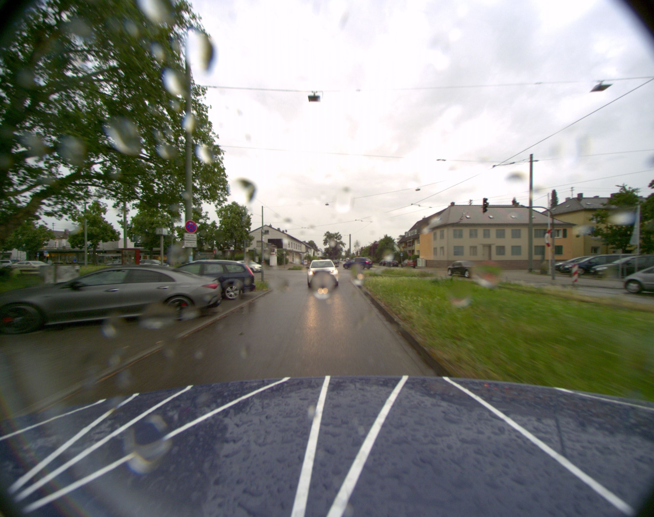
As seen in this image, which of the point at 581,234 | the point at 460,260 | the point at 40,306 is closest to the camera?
the point at 40,306

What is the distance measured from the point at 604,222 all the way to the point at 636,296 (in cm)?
3908

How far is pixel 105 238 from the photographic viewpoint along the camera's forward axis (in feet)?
149

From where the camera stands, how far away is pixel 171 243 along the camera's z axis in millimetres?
46635

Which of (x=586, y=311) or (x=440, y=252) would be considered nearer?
(x=586, y=311)

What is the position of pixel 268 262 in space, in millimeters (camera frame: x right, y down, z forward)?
(-12873, 309, 49238)

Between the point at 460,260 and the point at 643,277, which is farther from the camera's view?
the point at 460,260

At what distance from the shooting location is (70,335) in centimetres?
509

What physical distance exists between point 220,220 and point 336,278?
129ft

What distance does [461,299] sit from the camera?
24.1 ft

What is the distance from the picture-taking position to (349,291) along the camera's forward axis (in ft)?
36.3

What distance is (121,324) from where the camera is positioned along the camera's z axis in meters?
5.35

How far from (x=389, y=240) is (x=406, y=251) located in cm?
1436

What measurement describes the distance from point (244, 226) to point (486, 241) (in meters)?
42.1

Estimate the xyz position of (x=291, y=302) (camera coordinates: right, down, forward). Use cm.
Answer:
(-144, 164, 904)

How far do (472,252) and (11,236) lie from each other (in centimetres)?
4459

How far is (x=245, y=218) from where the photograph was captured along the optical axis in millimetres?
45373

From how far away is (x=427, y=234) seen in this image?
42.9 m

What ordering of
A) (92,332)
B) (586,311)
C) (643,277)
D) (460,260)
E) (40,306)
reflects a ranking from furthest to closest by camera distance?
(460,260)
(643,277)
(586,311)
(92,332)
(40,306)

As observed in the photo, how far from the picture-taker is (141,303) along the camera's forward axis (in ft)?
18.1

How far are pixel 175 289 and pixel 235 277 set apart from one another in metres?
3.14

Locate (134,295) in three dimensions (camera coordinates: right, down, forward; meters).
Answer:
(-4.62, 0.81, 5.46)
